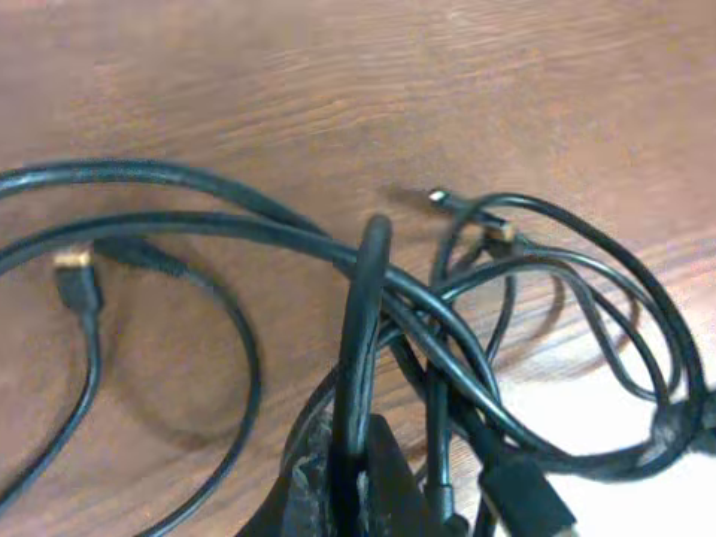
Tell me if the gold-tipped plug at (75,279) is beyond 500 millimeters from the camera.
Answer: No.
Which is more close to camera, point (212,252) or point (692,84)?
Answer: Point (212,252) is closer to the camera.
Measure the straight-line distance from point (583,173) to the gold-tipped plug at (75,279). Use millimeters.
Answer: About 311 millimeters, straight-line.
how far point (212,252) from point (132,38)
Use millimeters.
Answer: Straight line: 130 millimeters.
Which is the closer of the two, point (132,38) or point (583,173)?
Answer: It looks like point (132,38) is nearer.
